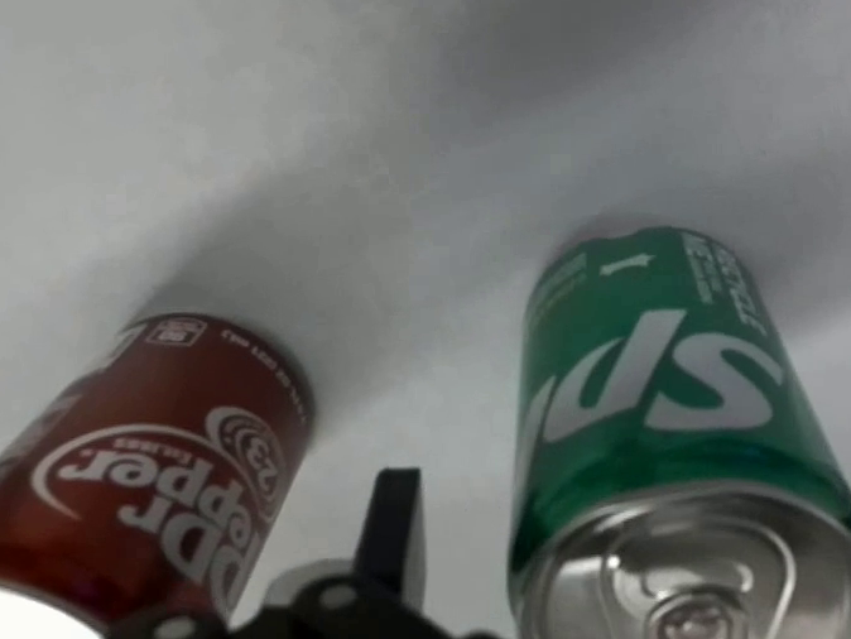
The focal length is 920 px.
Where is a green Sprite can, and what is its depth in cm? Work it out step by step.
Position in the image: (688, 575)
Edges: (517, 479), (831, 454)
Size in the image = sqrt((831 - 517)^2 + (479 - 454)^2) = 315 px
Actual size ≈ 4.9 cm
Distance from the camera = focal length * actual size / size in the image = 920 * 4.9 / 315 = 14.3 cm
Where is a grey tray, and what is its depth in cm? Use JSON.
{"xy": [291, 139], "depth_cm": 21.1}
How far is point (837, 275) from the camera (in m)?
0.219
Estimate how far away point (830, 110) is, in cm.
20.1
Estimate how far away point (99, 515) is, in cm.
16.1
